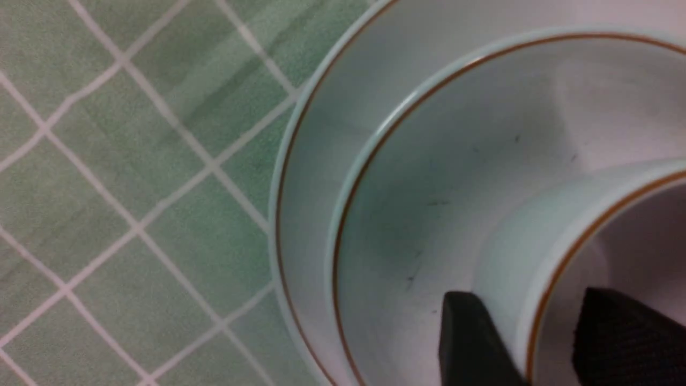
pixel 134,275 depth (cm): 18.7
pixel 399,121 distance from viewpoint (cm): 15.4
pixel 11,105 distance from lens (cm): 17.7
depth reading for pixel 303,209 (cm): 16.4
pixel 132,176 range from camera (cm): 18.0
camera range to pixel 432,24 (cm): 15.0
